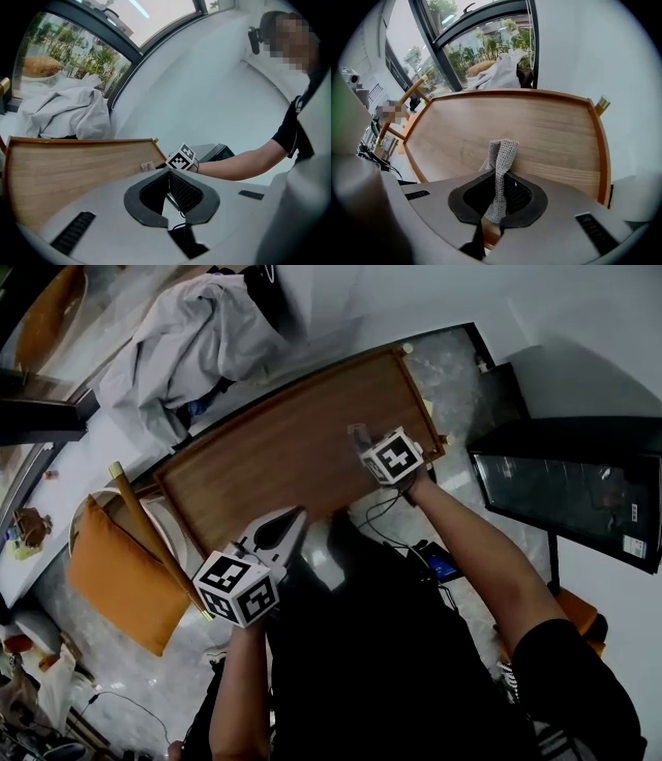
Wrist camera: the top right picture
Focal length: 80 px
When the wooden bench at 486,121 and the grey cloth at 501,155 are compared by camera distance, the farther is the wooden bench.
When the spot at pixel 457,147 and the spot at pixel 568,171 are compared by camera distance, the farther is the spot at pixel 457,147.
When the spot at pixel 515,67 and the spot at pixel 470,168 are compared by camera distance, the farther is the spot at pixel 515,67.
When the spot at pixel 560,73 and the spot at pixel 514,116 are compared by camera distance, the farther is the spot at pixel 560,73.
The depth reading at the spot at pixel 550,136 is 11.6 cm.
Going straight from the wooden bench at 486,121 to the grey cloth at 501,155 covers 9.0 cm.
